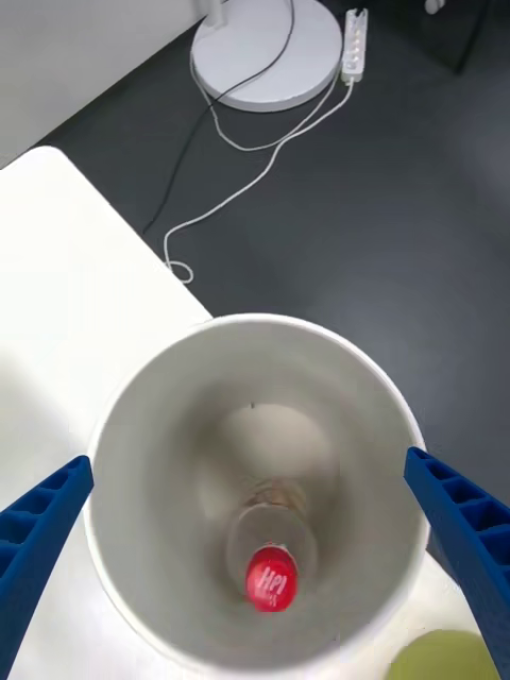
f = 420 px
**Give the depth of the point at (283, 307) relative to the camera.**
1.31 metres

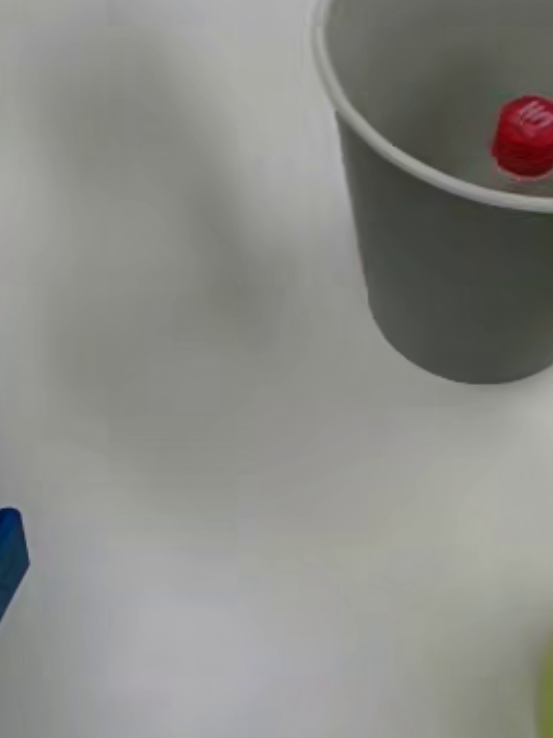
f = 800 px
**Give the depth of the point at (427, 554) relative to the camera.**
0.49 metres

